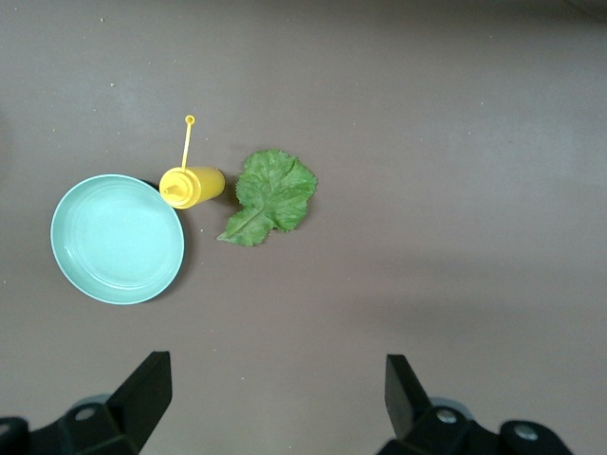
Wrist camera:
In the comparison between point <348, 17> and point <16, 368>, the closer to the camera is point <348, 17>.
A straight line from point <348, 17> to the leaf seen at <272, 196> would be 27.7 cm long.
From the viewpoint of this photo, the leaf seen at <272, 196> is 54.5 cm away.
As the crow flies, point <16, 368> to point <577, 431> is 93.8 cm.
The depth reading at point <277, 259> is 57.2 cm.
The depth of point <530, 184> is 55.2 cm.
